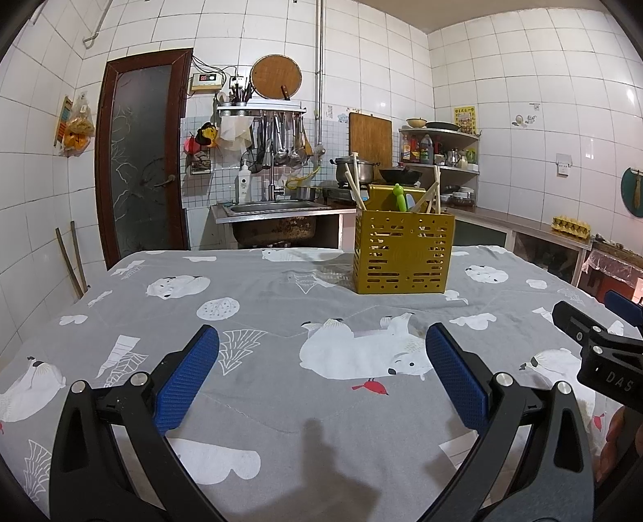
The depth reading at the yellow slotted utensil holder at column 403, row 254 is 36.7 centimeters.
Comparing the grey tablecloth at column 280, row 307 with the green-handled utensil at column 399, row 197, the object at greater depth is the green-handled utensil.
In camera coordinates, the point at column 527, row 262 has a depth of 51.4 centimeters.
